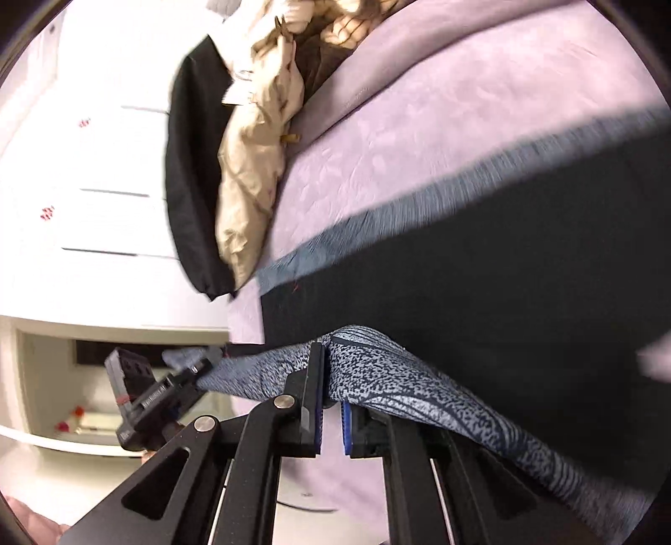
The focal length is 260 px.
the bed at (420, 126) distance to camera (metres)	0.197
closer one (point (201, 84), point (376, 144))	point (376, 144)
farther from camera (point (327, 233) vs point (497, 125))	point (327, 233)
point (276, 210) depth estimate (metres)	0.410
sensor-to-point (519, 161) distance (metres)	0.128
